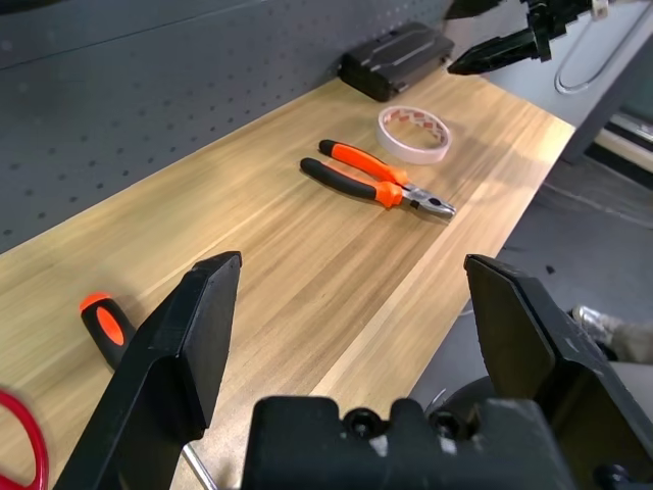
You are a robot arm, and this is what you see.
Along the viewing direction, how far away is the point at [334, 286]?
Answer: 12.6 inches
For this image, determine the depth of the point at [417, 222].
Answer: 15.1 inches
I want to know how far the point at [338, 343] is from the camera.
Answer: 11.4 inches
Work out how far the point at [67, 170] is from the camera's viewpoint.
Answer: 11.6 inches
Measure how much further back the point at [360, 200] is relative to the point at [91, 352].
Answer: 5.1 inches
Depth to the point at [457, 180], please.
Answer: 17.2 inches
How far is the point at [360, 200] away from the point at [417, 222]?
Answer: 2.3 inches
I'd like to know the distance between the point at [91, 352] and the point at [67, 170].
Answer: 5.3 inches
